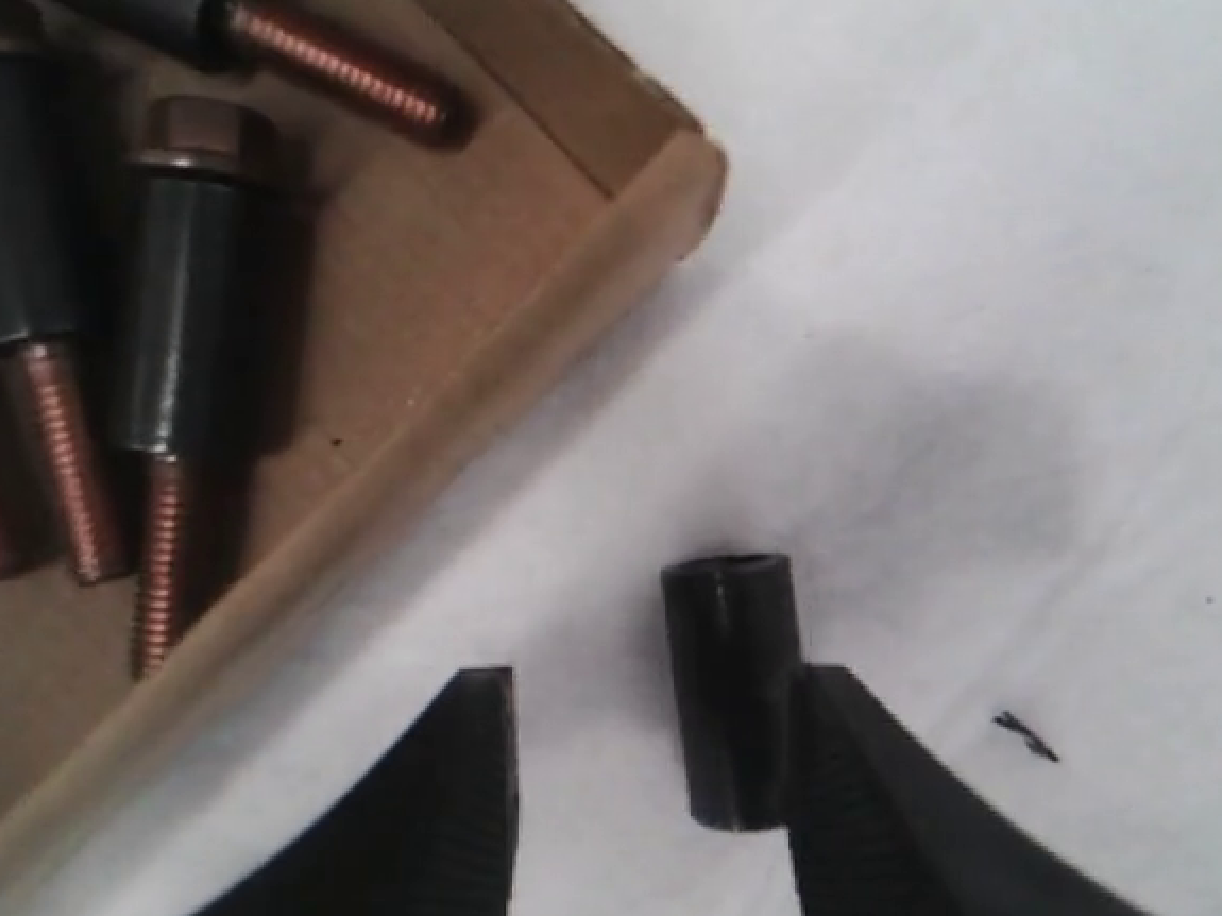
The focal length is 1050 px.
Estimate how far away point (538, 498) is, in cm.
14.7
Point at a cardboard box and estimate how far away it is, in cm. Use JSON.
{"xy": [494, 362], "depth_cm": 9.9}
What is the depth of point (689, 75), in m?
0.146
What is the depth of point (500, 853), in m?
0.106
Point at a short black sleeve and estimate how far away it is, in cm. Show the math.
Position in the image: (730, 685)
Edge pixels: (726, 556), (758, 830)
Size in pixels = √((758 − 726)² + (830 − 556)²) = 276 px
True size ≈ 3.6 cm
Depth = focal length × true size ÷ size in pixels = 1050 × 3.6 ÷ 276 = 13.7 cm
